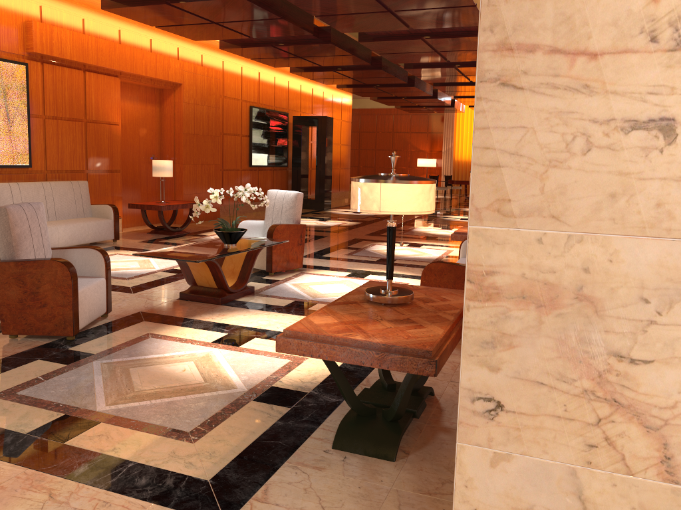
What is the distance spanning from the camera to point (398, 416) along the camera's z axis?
2820mm

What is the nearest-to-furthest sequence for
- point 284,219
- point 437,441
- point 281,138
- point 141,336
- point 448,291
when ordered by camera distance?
1. point 437,441
2. point 448,291
3. point 141,336
4. point 284,219
5. point 281,138

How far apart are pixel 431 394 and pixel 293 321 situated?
70.8 inches

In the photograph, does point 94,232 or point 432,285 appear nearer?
point 432,285

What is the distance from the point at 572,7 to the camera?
1.40 m

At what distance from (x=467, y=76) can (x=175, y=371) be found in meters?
11.3

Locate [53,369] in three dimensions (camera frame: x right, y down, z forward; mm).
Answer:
(-1807, 871, 3711)

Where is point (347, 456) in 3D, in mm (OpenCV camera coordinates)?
(32, 1042, 2723)

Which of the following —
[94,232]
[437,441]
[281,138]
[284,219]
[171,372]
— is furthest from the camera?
[281,138]

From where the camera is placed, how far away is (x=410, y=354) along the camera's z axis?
7.91ft

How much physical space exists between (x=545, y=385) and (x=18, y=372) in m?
3.33

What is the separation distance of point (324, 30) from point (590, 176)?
9.05 metres

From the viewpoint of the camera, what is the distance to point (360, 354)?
2.47 meters

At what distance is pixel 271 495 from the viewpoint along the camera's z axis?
239 cm

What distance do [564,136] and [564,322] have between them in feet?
1.52

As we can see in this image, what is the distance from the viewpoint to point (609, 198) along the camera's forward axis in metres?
1.41

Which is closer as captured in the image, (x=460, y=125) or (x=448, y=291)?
(x=448, y=291)

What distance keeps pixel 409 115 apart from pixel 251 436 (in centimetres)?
2461

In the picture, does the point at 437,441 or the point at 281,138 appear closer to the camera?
the point at 437,441

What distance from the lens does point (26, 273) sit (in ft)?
13.7

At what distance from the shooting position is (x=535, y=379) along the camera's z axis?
1.52 metres

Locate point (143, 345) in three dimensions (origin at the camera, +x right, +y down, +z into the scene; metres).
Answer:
(-1.41, 0.82, 4.22)

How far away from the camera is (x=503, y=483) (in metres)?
1.58
